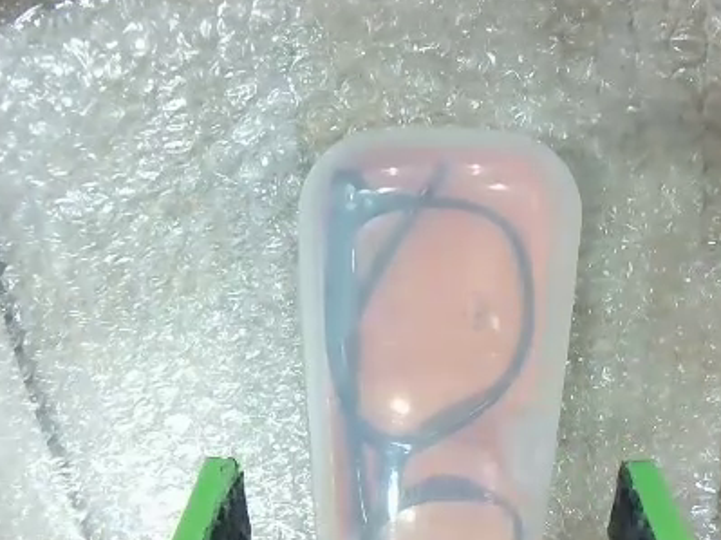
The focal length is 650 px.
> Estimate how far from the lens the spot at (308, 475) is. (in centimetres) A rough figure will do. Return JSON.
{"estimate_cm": 19}
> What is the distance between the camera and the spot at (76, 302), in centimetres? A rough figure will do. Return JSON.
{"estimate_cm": 17}
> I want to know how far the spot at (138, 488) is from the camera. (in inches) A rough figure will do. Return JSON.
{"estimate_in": 8}
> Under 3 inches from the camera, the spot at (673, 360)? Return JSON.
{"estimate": false}
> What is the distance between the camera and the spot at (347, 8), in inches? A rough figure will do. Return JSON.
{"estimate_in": 6}
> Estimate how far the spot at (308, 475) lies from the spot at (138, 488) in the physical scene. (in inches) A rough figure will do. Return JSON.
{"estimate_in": 2}
